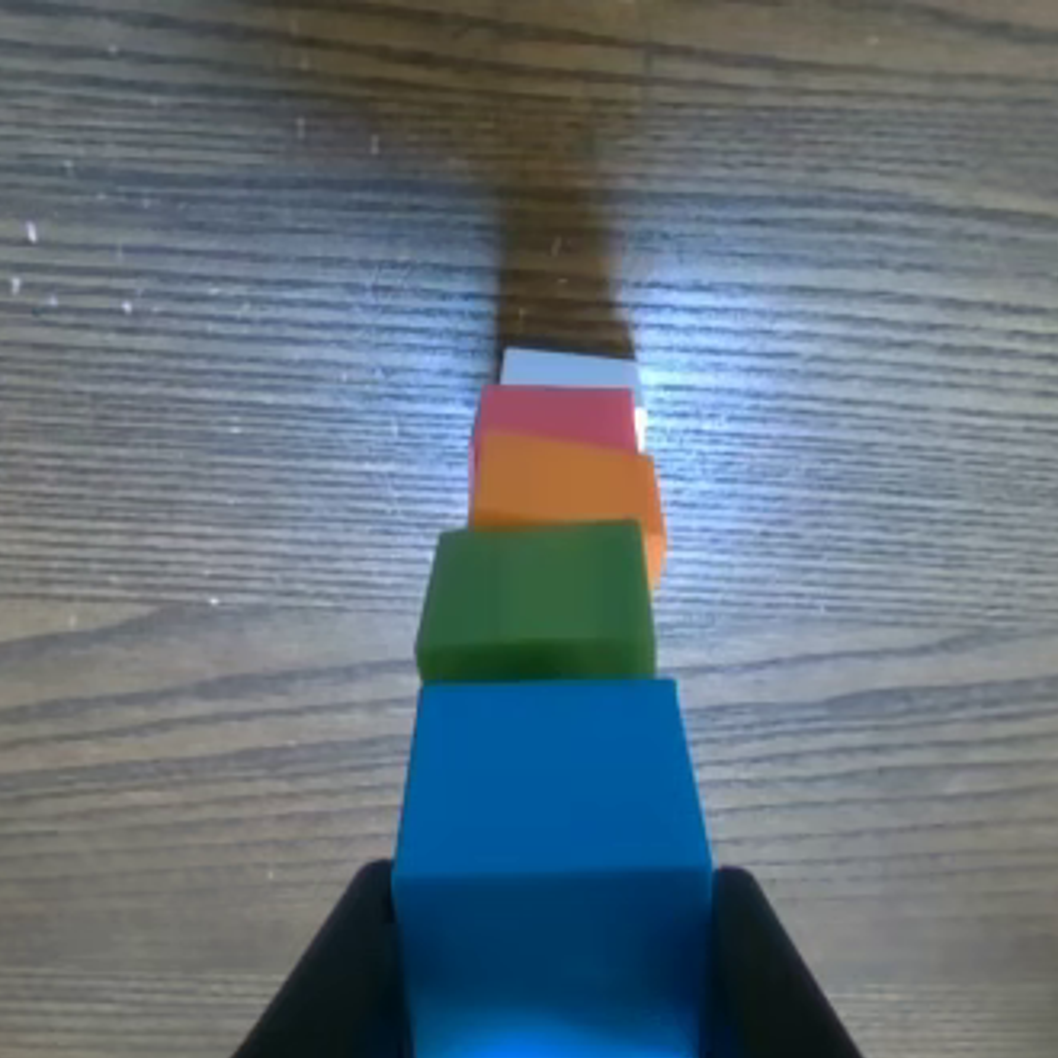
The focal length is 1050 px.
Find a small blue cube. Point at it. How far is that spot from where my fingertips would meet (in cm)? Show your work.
Where the fingertips would meet: pixel (569, 910), depth ~ 9.9 cm
Small blue cube: pixel (553, 864), depth ~ 8.4 cm
Ahead = object depth - fingertip depth = 8.4 - 9.9 = -1.5 cm
Right of the fingertips ~ -0.1 cm
Down from the fingertips ~ -0.8 cm
Distance = sqrt(ahead**2 + right**2 + down**2) = sqrt((-1.5)**2 + (-0.1)**2 + (-0.8)**2) = 1.7 cm
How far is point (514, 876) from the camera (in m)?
0.083
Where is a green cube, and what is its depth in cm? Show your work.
Location: (511, 626)
Edges: (426, 604), (647, 599)
Apparent size = sqrt((647 - 426)**2 + (604 - 599)**2) = 221 px
True size ~ 2.4 cm
Distance from the camera = focal length * true size / apparent size = 1050 * 2.4 / 221 = 11.4 cm
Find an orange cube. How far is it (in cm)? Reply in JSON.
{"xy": [546, 482], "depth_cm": 14.4}
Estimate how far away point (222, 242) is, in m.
0.193
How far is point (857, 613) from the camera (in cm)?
23.4
